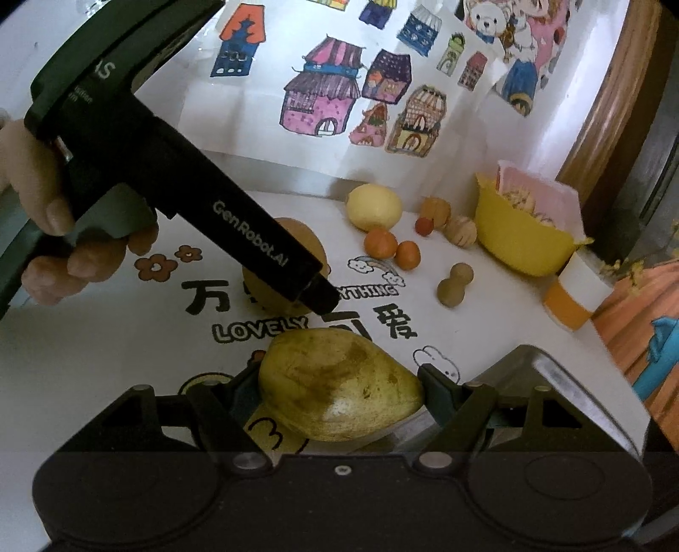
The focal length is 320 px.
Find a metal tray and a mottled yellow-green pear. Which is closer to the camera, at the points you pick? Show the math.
Metal tray: pixel (564, 378), depth ≈ 25.5 cm
Mottled yellow-green pear: pixel (340, 382), depth ≈ 10.7 cm
Depths: 10.7 < 25.5
Closer to the camera: mottled yellow-green pear
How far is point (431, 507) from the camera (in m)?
0.042
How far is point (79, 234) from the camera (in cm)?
9.1
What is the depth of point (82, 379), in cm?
11.7
